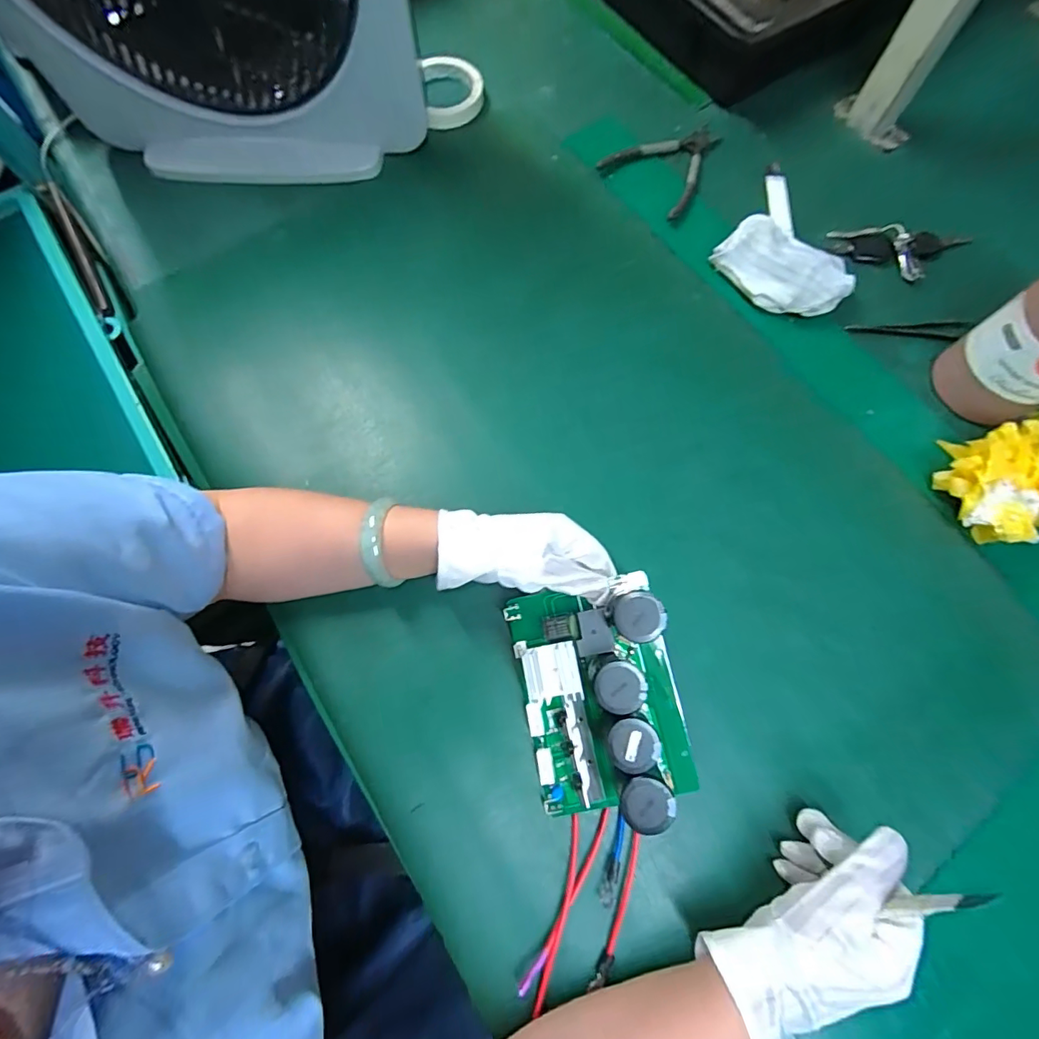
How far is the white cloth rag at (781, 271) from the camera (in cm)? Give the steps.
Edge pixels: (725, 239), (838, 306)
True size ≈ 13.1 cm
Apparent size = √((838 - 725)² + (306 - 239)²) = 131 px
Focal length ≈ 490 px
Distance = focal length × true size / apparent size = 490 × 13.1 / 131 = 49.0 cm
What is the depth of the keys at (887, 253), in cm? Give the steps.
Edge pixels: (824, 245), (970, 241)
True size ≈ 15.2 cm
Apparent size = √((970 - 824)² + (245 - 241)²) = 146 px
Distance = focal length × true size / apparent size = 490 × 15.2 / 146 = 51.0 cm
